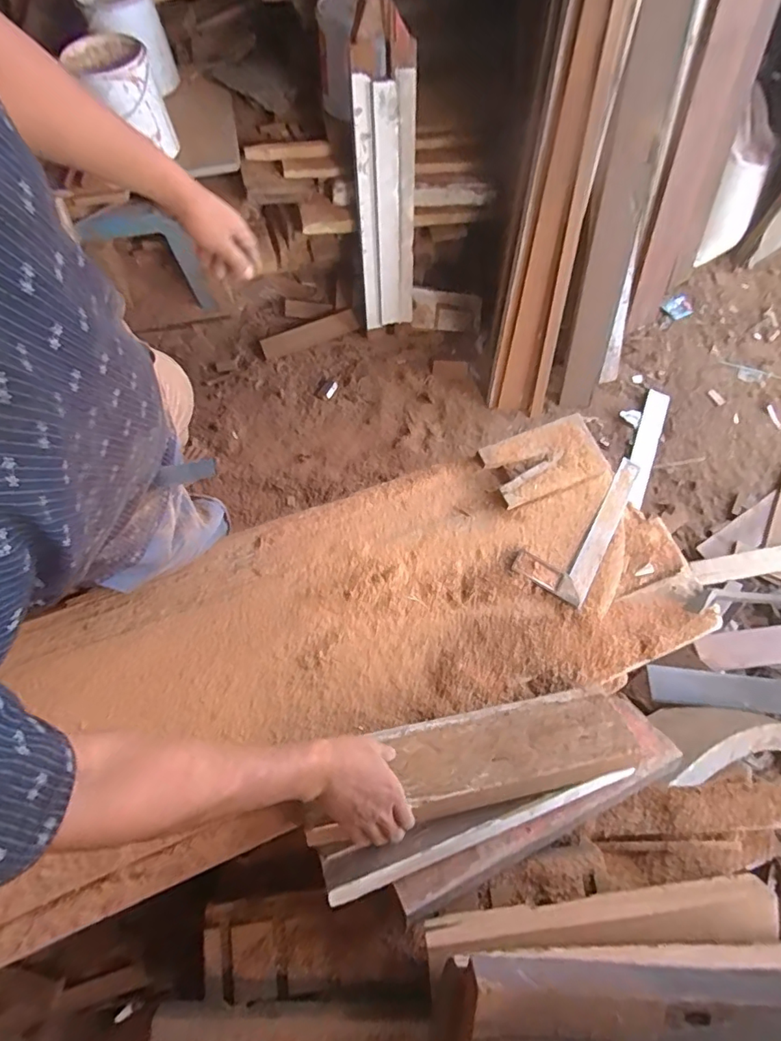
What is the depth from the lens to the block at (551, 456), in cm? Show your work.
Opposite edges: (498, 490), (601, 451)
Real span across the view ≈ 18.9 cm
Span in the image = sqrt((601 - 498)^2 + (490 - 451)^2) = 110 px
Focal length ≈ 500 px
Distance from the camera = focal length * real span / span in the image = 500 * 18.9 / 110 = 85.9 cm
